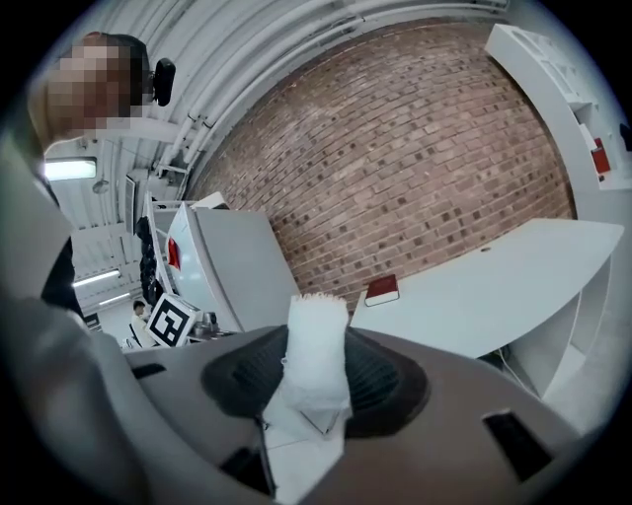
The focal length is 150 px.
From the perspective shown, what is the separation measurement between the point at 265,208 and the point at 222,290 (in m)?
0.713

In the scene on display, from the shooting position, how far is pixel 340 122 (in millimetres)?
723

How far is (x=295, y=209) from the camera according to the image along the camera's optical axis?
0.955 m

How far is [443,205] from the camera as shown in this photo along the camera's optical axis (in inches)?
24.13

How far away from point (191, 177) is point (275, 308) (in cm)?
203.8

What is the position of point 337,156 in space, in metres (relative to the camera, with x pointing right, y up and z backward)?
(0.116, 0.577, -0.780)

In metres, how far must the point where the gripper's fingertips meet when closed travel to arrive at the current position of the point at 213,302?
0.589

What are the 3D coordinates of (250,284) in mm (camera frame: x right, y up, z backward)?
(-330, -152, -681)

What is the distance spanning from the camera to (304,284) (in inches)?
40.98

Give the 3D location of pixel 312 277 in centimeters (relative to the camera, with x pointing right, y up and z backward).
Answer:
(-3.5, -16.5, -100.5)

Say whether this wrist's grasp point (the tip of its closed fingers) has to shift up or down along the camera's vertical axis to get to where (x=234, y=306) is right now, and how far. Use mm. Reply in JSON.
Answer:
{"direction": "down", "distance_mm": 172}

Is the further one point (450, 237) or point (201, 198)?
point (201, 198)

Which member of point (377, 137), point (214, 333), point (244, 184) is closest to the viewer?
point (214, 333)

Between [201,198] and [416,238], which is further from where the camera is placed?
[201,198]

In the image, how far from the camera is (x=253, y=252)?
77.2cm

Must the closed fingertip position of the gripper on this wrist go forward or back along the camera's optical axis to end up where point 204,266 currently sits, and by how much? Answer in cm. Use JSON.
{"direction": "forward", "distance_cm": 39.9}

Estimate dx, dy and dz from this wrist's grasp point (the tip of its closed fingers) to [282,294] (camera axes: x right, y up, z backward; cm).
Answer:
(-20.0, -19.0, -74.6)

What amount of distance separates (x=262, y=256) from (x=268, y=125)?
1.026 meters

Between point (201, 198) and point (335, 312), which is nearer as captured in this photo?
point (335, 312)

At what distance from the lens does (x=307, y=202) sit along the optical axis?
913 millimetres

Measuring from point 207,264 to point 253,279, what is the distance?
0.781 ft

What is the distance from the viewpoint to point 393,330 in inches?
16.77

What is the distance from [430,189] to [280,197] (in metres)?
0.916

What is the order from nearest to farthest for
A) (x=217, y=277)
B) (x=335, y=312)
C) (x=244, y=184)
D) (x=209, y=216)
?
(x=335, y=312) < (x=217, y=277) < (x=209, y=216) < (x=244, y=184)

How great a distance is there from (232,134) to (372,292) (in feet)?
5.768

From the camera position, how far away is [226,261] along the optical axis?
0.610m

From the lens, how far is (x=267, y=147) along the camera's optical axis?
3.121 ft
